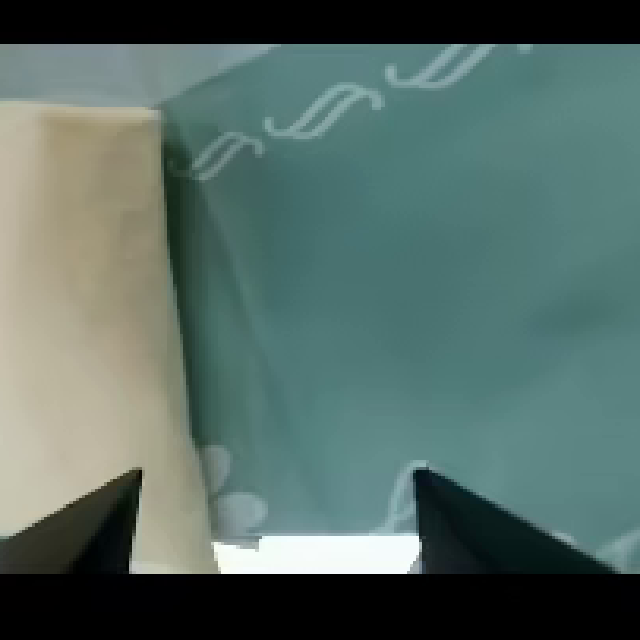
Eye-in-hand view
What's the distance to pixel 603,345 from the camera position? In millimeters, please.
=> About 172 mm.
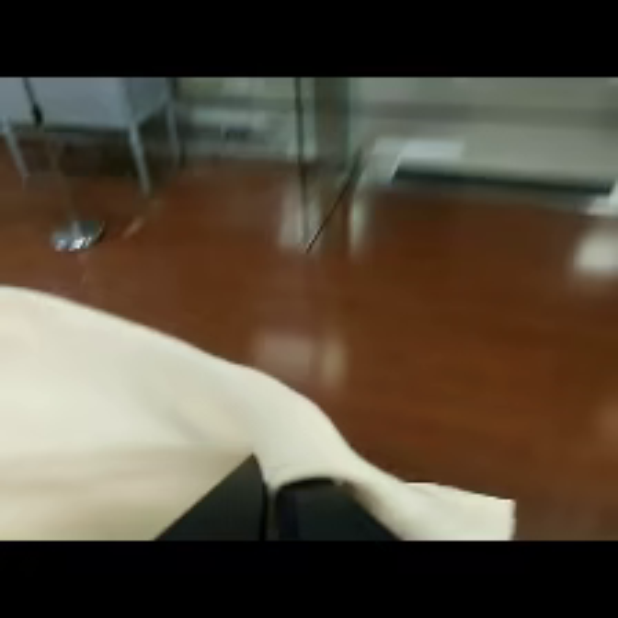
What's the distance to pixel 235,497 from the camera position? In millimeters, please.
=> About 154 mm.
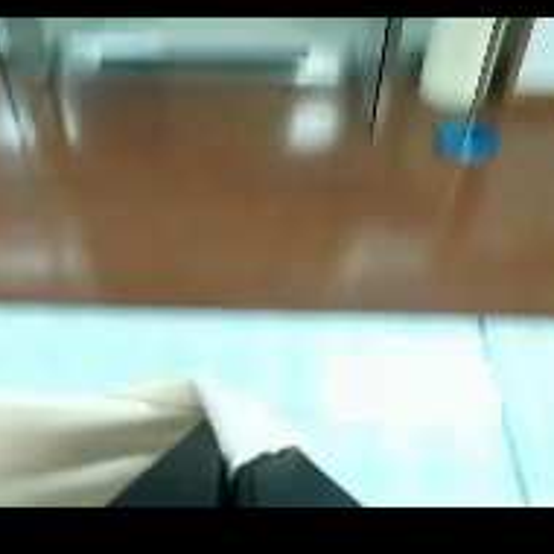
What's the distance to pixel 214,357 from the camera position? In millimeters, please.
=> About 851 mm.
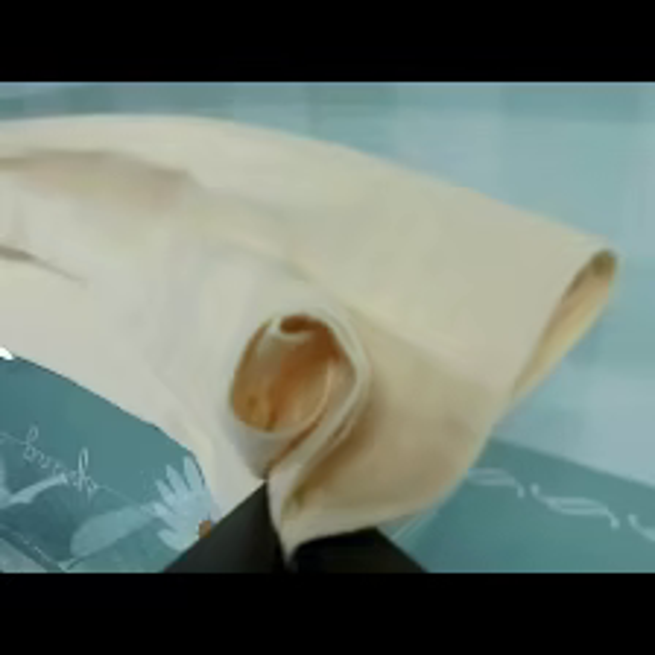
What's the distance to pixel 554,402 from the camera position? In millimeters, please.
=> About 243 mm.
